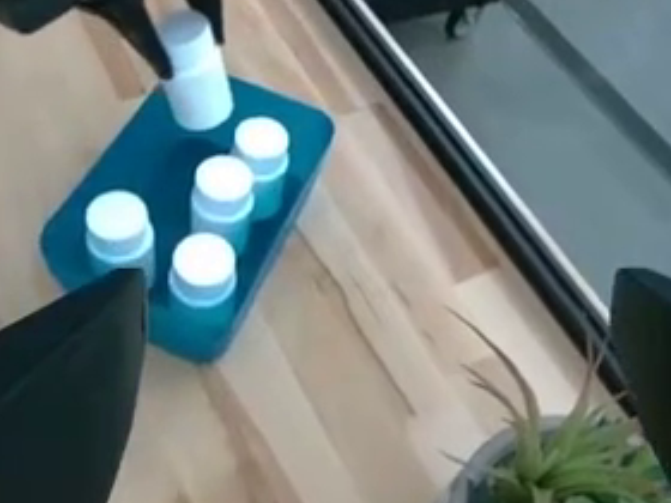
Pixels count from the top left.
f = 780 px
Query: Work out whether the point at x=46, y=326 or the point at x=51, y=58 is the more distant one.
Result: The point at x=51, y=58.
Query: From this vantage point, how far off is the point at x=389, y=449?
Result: Approx. 486 mm.
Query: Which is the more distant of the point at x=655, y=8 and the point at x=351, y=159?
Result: The point at x=655, y=8.
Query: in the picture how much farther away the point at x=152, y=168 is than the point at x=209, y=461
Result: Approx. 97 mm.
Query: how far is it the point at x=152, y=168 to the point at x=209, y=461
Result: Approx. 214 mm.
